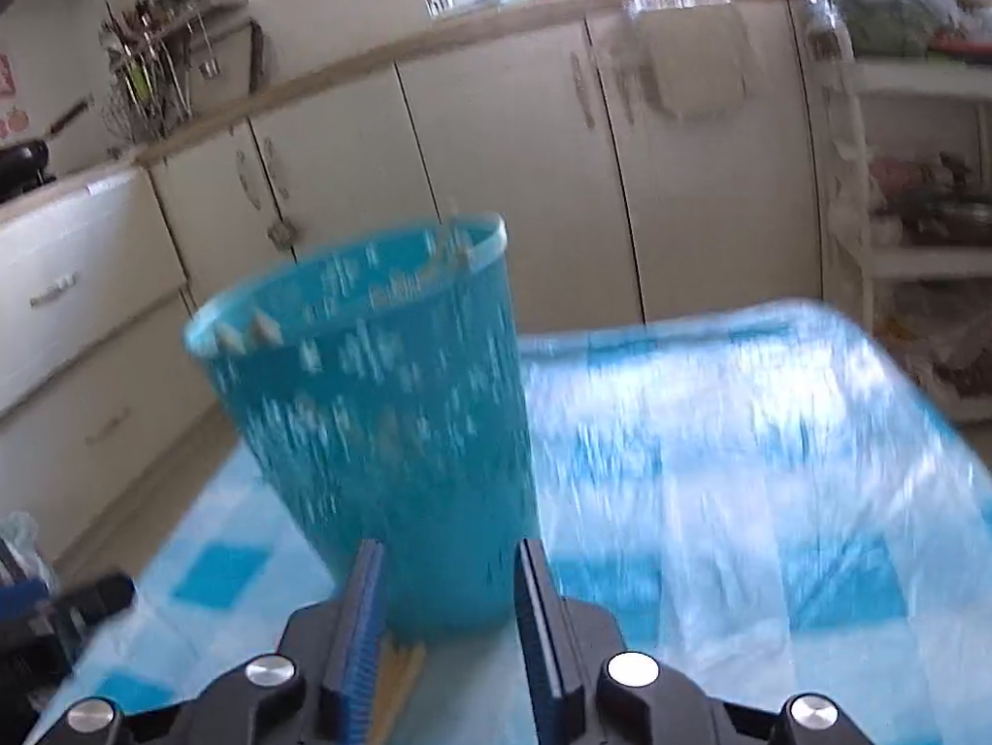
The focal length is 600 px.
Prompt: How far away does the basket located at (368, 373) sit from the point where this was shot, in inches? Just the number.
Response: 7.2

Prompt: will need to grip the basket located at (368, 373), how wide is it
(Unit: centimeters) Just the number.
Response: 10.4

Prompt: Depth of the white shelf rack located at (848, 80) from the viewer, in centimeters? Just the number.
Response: 57.9

